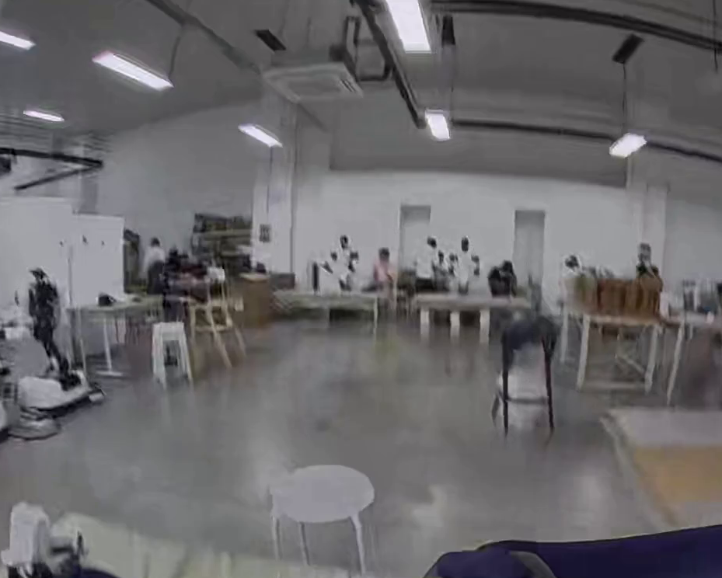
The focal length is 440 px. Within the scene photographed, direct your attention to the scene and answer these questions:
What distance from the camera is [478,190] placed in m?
6.780

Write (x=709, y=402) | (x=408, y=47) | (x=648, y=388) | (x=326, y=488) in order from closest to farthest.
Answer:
(x=326, y=488) < (x=709, y=402) < (x=648, y=388) < (x=408, y=47)

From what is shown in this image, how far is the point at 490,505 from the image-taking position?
1876mm

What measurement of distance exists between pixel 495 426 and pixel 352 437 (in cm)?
100.8

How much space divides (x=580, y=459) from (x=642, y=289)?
80.12 inches

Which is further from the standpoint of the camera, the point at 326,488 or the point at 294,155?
the point at 294,155

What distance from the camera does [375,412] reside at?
3242 millimetres

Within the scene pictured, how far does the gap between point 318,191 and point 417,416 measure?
509.0 cm

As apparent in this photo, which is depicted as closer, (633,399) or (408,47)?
(633,399)

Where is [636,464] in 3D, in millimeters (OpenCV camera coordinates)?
(1537, 976, 2009)

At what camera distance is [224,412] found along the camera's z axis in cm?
329.0

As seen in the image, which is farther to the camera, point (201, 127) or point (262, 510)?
point (201, 127)

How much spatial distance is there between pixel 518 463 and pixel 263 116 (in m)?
7.334

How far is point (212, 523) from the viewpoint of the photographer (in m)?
1.850

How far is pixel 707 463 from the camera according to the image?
6.190 ft

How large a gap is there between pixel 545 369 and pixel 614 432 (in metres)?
0.677

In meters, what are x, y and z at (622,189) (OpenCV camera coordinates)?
(4.073, -1.793, 6.227)

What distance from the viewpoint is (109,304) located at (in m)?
4.458

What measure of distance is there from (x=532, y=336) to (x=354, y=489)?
1.806 meters

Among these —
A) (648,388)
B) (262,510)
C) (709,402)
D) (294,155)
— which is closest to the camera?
(262,510)

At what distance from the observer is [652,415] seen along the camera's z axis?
2741 millimetres

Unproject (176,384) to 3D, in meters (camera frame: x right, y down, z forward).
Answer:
(-1.771, 0.809, 3.969)

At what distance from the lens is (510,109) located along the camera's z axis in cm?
700.9
